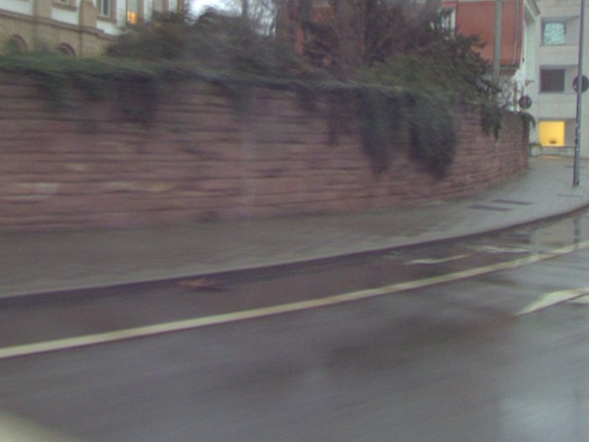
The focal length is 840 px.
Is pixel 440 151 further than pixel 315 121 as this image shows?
Yes

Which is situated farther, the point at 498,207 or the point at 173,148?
the point at 498,207

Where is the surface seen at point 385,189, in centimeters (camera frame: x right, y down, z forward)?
(190, -65, 1770)

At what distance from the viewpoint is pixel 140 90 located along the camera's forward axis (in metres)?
12.9

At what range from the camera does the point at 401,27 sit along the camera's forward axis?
84.7ft

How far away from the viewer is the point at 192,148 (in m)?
13.7

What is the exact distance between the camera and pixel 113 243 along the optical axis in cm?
1116

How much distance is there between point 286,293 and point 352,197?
8.35 feet

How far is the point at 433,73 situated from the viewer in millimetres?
19793

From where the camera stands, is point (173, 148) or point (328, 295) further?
point (328, 295)

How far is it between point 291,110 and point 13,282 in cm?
765

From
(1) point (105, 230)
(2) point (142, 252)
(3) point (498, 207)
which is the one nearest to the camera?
(2) point (142, 252)

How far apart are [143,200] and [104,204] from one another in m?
0.68

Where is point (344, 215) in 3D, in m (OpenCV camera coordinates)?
(0.93, -0.12, 15.84)

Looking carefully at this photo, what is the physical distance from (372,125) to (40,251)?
8461 millimetres

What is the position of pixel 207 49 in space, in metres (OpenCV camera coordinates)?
(-1.60, -3.03, 15.22)

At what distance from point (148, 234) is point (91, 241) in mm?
1168

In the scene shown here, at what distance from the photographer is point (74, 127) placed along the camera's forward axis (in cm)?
1232

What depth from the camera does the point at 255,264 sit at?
403 inches

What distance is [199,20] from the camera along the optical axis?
14.6m

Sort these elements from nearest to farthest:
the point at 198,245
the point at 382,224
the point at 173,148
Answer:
1. the point at 198,245
2. the point at 173,148
3. the point at 382,224

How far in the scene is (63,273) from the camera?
355 inches

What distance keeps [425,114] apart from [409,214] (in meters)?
3.20
